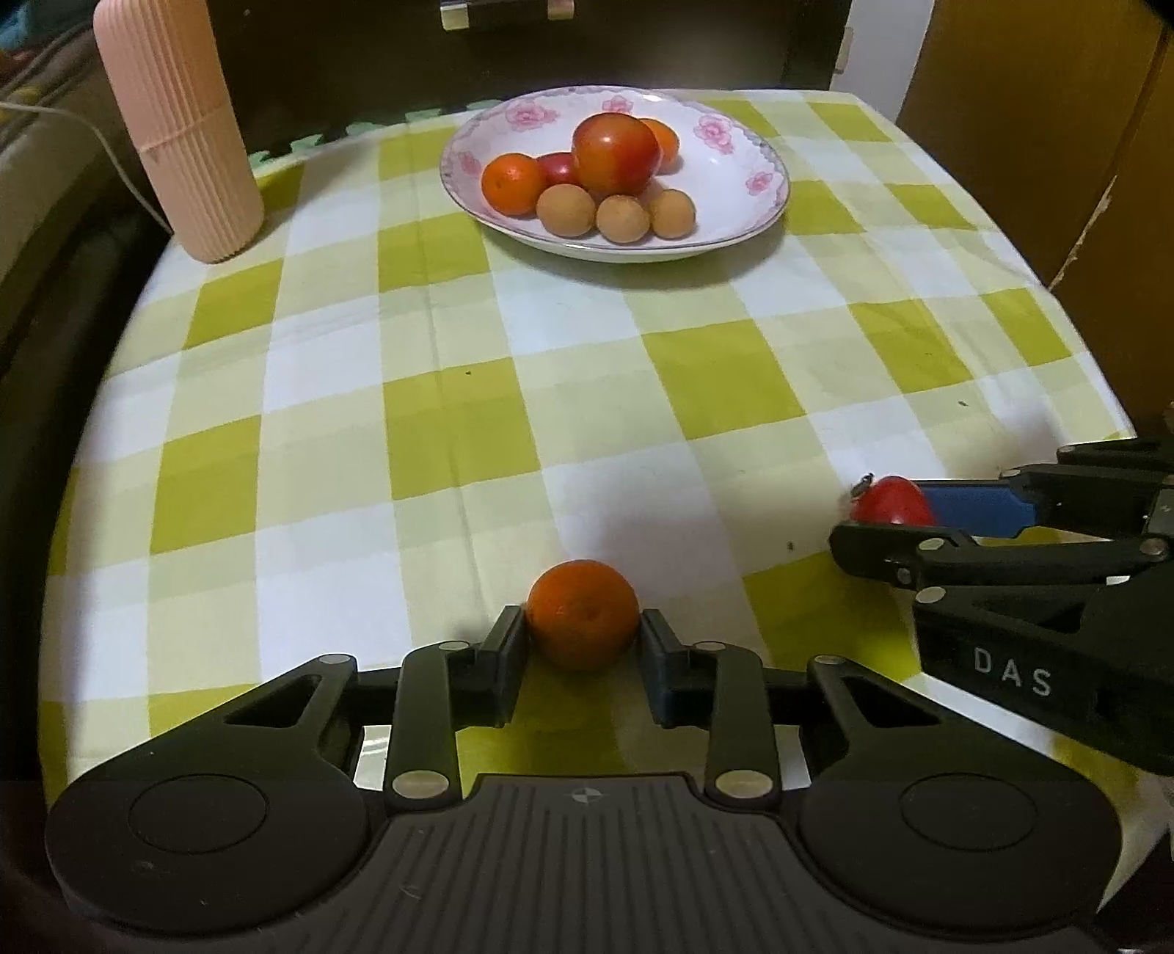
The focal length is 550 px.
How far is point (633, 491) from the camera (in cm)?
19.3
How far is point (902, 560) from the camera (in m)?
0.138
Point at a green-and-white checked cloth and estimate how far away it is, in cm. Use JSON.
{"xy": [455, 412], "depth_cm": 20.5}
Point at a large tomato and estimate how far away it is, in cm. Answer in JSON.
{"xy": [615, 155], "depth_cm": 20.9}
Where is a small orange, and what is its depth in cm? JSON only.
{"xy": [583, 613], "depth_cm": 13.8}
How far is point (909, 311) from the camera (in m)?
0.243
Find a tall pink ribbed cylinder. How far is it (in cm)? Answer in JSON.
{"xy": [180, 133], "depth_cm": 16.6}
